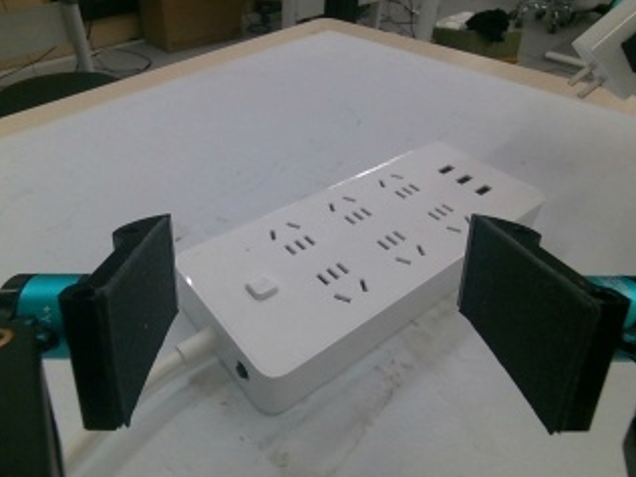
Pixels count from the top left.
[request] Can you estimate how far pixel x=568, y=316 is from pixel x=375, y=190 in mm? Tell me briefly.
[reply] approx 200 mm
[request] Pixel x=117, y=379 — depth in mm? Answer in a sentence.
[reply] I'd estimate 71 mm.
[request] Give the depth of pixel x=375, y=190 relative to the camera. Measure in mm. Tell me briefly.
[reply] Somewhere near 272 mm.
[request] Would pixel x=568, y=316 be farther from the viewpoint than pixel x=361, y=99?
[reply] No.
